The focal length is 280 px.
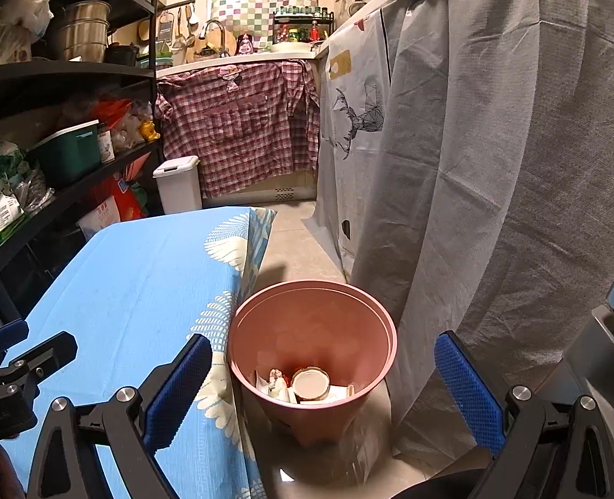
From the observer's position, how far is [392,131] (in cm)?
39.9

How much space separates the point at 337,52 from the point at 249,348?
67.9 cm

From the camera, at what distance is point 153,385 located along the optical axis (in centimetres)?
7.2

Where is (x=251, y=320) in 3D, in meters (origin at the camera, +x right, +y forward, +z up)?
(-0.095, 0.449, -0.118)

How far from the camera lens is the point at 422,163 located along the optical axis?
0.381m

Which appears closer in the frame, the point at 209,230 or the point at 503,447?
the point at 503,447

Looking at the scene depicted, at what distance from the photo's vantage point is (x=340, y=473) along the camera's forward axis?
16.07 inches

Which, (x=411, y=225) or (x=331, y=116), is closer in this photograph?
(x=411, y=225)

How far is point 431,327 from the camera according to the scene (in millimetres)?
368

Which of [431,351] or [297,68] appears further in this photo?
[297,68]

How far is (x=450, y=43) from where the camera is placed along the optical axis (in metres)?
0.258

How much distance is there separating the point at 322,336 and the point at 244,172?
3.513ft

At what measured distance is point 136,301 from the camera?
39.4 cm

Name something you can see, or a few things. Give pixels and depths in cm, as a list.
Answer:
- pink bin (313, 326): 52.1 cm

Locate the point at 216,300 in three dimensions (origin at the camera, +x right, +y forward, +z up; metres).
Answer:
(-0.136, 0.393, -0.075)

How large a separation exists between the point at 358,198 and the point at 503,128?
18.39 inches

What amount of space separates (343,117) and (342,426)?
0.658 meters

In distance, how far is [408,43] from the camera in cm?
31.8
